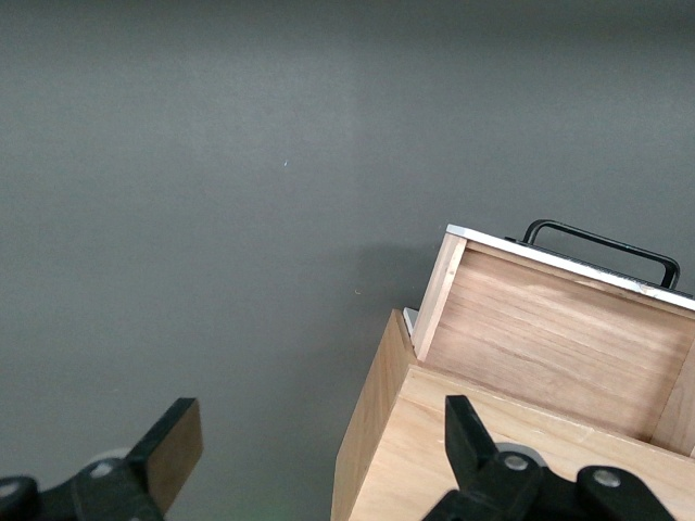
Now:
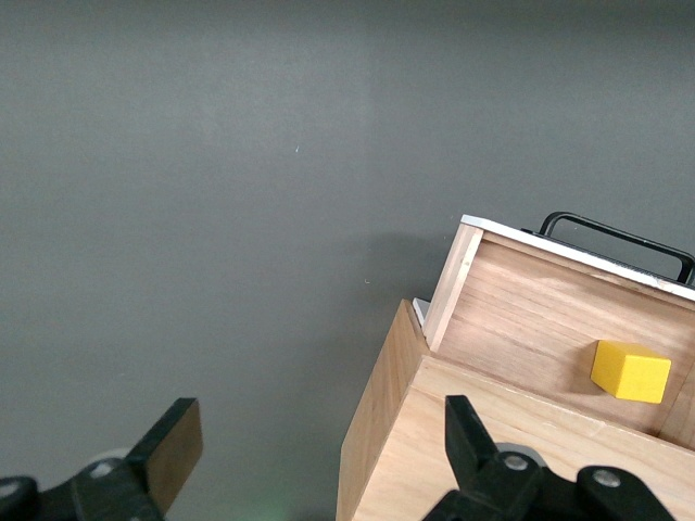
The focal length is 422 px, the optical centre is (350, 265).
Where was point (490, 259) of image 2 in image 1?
[475, 268]
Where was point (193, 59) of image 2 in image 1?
[182, 77]
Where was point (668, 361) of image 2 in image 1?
[657, 366]
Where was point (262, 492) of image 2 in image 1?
[257, 506]
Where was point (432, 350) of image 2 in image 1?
[420, 359]
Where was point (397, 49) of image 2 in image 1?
[382, 64]
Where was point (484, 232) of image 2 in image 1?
[468, 241]
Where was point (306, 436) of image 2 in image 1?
[301, 449]
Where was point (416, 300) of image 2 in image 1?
[406, 309]
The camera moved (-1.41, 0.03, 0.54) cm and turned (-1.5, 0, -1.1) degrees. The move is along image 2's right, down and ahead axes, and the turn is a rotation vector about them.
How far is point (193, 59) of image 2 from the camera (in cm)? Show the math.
In image 1: (182, 77)
Lens distortion: small
Corrected for the turn = (182, 77) rotated by (1.5, 0, 1.1) degrees = (184, 60)
Parallax in x = 184 - 193 = -9 px, too small to triangulate
Depth by eye ~ 54.5 cm
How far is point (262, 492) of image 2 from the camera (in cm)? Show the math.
In image 1: (257, 506)
Lens distortion: small
Corrected for the turn = (257, 506) rotated by (1.5, 0, 1.1) degrees = (254, 490)
Parallax in x = 254 - 262 = -8 px, too small to triangulate
Depth by eye ~ 67.3 cm
